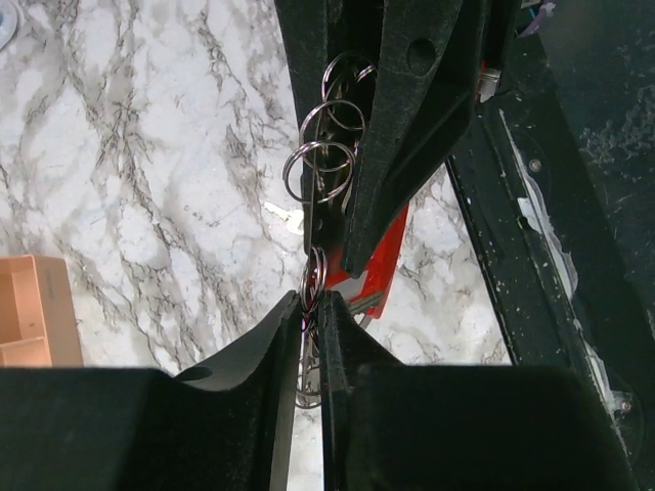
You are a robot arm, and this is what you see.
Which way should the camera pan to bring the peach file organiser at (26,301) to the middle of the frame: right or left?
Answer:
left
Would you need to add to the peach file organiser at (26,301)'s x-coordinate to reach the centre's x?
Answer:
yes
